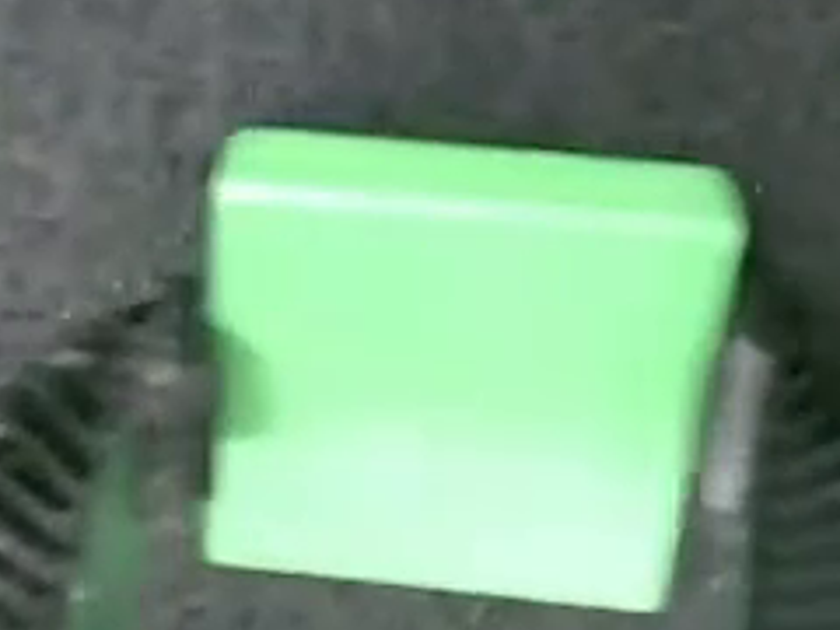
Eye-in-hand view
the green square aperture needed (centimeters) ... 3.6
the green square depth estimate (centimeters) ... 11.3
